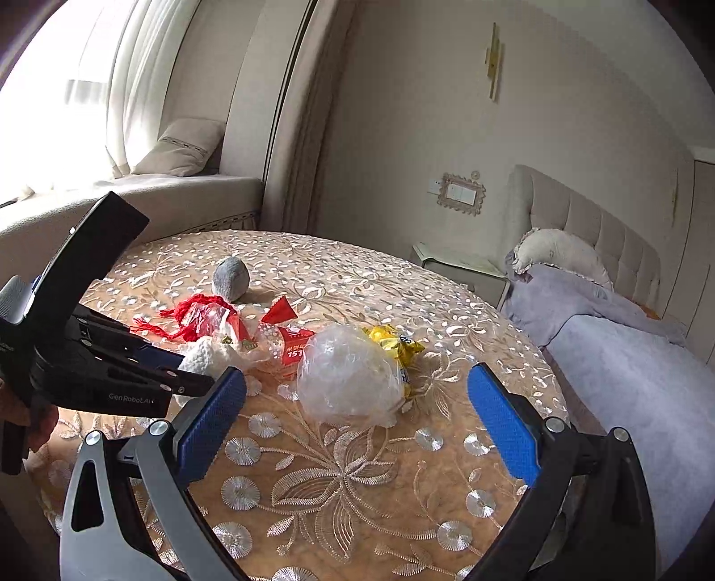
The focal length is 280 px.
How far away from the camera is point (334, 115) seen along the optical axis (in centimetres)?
125.4

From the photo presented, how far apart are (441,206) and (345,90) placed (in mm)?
846

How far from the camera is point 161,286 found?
1.030 ft

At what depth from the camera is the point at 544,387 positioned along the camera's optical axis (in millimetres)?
274

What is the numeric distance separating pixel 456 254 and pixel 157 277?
1374mm

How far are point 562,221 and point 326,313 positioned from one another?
5.333 feet

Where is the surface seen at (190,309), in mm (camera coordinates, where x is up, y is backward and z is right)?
(-15, -233, -162)

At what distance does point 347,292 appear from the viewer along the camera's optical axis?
0.424 m

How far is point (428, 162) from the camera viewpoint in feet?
4.387

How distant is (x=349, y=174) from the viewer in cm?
139.1

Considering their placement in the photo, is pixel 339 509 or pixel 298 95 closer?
pixel 339 509

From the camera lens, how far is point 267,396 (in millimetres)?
204

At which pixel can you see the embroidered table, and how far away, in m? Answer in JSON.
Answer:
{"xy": [340, 483], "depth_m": 0.145}

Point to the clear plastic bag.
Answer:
(349,380)

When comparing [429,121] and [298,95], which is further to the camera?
[429,121]

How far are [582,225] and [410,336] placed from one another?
1.704 meters

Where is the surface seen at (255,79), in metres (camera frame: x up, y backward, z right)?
(0.940, -0.867, -0.443)

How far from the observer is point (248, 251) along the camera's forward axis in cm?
50.5

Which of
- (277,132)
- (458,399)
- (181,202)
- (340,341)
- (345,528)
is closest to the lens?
(345,528)
